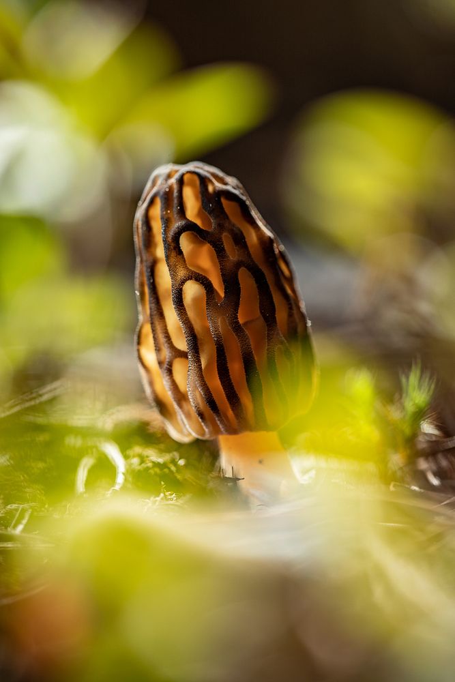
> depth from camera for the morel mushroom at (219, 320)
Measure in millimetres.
Estimated at 199 millimetres.
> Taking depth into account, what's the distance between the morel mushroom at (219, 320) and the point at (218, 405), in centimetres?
roughly 1.8 centimetres
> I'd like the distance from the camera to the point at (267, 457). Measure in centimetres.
Somewhere near 20.7 centimetres.
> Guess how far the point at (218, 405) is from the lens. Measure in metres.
About 0.202 metres.
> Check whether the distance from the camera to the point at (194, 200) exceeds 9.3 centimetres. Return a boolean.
True
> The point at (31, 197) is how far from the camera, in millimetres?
The point at (31, 197) sits about 293 millimetres away.
